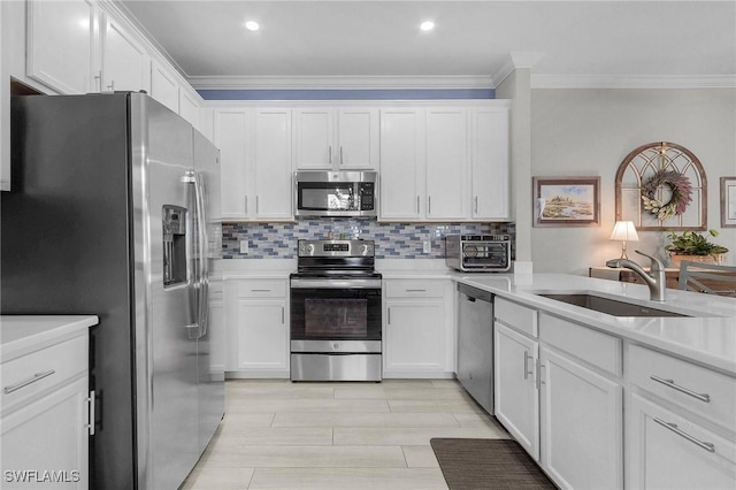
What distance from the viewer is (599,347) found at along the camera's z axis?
1460 millimetres

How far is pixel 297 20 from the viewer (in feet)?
9.51

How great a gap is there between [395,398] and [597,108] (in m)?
3.54

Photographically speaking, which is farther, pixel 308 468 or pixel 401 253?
pixel 401 253

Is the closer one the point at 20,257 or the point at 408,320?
the point at 20,257

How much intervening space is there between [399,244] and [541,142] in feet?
5.97

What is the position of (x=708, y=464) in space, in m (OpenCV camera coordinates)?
(0.88, 0.56, 1.02)

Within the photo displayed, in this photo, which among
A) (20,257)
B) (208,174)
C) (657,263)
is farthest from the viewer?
(208,174)

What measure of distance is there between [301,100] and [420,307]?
223 centimetres

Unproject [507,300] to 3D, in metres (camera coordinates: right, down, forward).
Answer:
(0.83, 0.33, 2.34)

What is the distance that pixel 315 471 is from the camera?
6.80 feet

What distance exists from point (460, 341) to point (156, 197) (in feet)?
8.36

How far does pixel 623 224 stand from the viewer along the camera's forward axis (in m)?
3.85

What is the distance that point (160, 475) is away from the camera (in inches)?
64.1

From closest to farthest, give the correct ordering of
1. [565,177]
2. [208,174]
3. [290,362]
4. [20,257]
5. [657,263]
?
[20,257] → [657,263] → [208,174] → [290,362] → [565,177]

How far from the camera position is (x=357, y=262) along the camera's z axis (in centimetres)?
373

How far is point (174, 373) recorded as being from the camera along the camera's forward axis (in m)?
1.77

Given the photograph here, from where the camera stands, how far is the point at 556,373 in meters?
1.78

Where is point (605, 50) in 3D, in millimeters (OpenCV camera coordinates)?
(2066, -1696, 3441)

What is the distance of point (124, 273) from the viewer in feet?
5.00

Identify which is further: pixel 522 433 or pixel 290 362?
pixel 290 362

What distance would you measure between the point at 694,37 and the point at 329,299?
3.70 metres

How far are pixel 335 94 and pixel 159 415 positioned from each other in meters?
3.27
